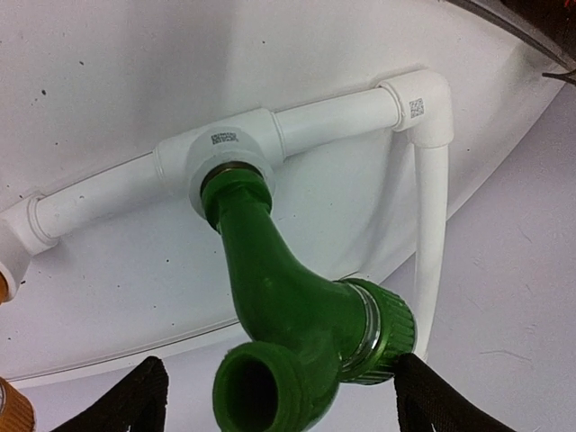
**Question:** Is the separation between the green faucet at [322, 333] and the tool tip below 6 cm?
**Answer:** Yes

